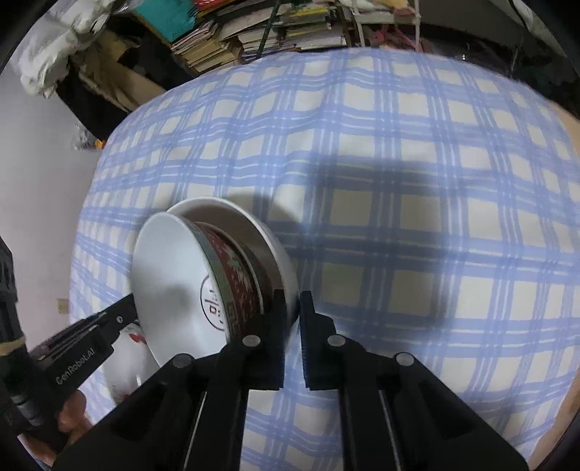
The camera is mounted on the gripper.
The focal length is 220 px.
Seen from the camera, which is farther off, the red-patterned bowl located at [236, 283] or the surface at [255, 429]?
The surface at [255, 429].
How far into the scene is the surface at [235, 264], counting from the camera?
~110 mm.
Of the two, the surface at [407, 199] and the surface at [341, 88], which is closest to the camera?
The surface at [407, 199].
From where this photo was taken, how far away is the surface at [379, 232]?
~140 mm.
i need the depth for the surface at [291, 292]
~121 mm.
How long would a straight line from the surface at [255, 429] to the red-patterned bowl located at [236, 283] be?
~151 mm.
